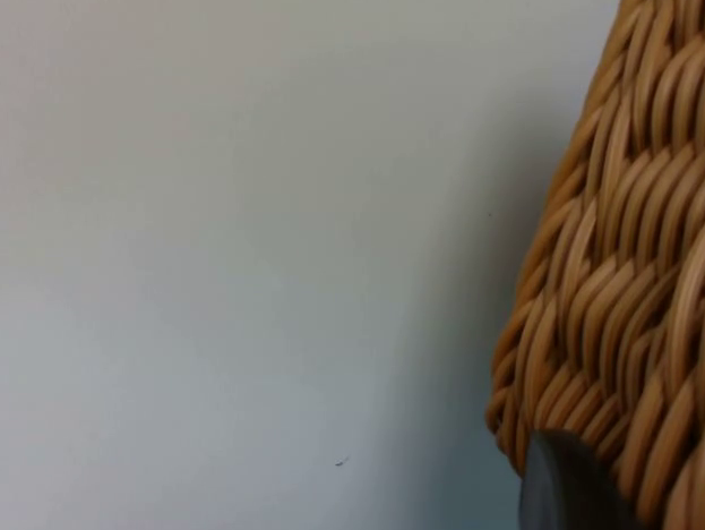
**Question:** Which would the camera see as farther away: the spot at (x=134, y=131) or the spot at (x=433, y=348)?
**Answer:** The spot at (x=433, y=348).

**Question:** Compute the depth of the spot at (x=505, y=190) in camera coordinates.
**Answer:** ~26.0 centimeters.

**Question:** Of the two, the spot at (x=381, y=169) and the spot at (x=577, y=61), which one is farther back?
**Answer:** The spot at (x=577, y=61).

**Question:** what depth is the spot at (x=215, y=352) at
**Answer:** ~19.4 centimeters.

